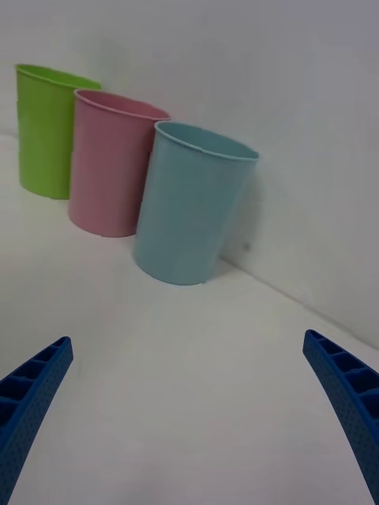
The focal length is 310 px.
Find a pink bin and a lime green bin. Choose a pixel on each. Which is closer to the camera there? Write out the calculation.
Pink bin: pixel (110, 165), depth: about 49.8 cm
Lime green bin: pixel (45, 133), depth: about 57.7 cm
Compare the depths: 49.8 < 57.7
Closer: pink bin
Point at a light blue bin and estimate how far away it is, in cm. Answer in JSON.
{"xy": [194, 209], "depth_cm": 43.6}
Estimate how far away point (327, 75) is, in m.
0.443
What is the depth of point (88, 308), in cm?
41.2
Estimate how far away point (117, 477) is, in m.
0.260
